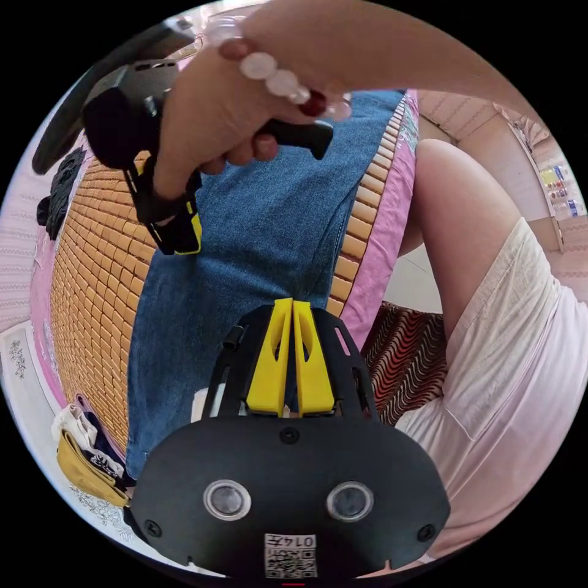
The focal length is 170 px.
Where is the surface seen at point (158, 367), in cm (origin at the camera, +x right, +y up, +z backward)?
(-18.0, -8.8, -17.2)

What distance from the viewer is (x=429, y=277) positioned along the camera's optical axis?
0.757 metres

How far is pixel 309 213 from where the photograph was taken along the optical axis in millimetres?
175

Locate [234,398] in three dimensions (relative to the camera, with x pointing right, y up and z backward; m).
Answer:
(-0.025, -0.040, -0.060)

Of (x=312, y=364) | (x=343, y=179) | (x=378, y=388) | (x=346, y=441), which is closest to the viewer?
(x=346, y=441)

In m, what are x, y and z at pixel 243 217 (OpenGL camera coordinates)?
(-0.059, 0.093, -0.176)

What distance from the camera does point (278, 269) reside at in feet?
0.587

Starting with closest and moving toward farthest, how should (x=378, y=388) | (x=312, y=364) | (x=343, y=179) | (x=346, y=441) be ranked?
(x=346, y=441) < (x=312, y=364) < (x=343, y=179) < (x=378, y=388)

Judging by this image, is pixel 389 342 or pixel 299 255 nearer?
pixel 299 255

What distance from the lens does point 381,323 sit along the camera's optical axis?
1.615 feet

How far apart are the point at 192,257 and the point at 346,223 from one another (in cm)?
18.1

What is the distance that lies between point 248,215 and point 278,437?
0.644 ft

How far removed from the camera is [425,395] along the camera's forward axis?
0.774ft

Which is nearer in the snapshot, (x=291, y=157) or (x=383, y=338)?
(x=291, y=157)

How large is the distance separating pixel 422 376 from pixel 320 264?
303 millimetres

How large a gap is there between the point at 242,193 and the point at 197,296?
131 mm

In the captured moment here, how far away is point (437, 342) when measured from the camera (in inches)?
10.25

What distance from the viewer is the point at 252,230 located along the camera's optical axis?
176 millimetres

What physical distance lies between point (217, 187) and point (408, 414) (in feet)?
1.491

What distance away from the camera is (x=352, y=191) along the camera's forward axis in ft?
0.576

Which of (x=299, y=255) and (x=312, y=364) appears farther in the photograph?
(x=299, y=255)

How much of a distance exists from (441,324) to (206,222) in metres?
0.426

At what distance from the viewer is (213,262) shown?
0.578 ft
